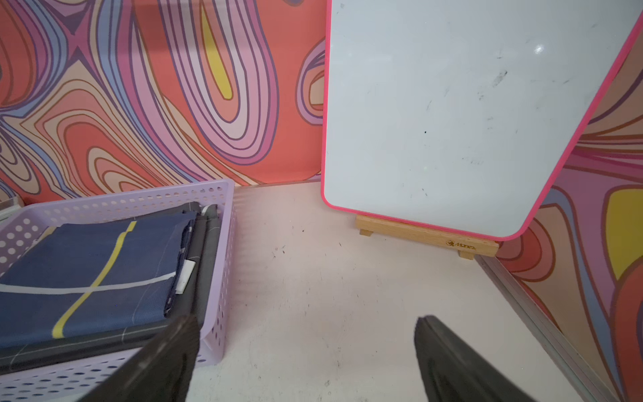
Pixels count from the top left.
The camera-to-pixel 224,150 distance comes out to 51 cm.
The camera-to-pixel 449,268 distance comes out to 35 cm.
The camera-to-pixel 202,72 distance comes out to 42 cm.
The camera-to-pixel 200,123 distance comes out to 47 cm.
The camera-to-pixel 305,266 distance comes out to 36 cm.
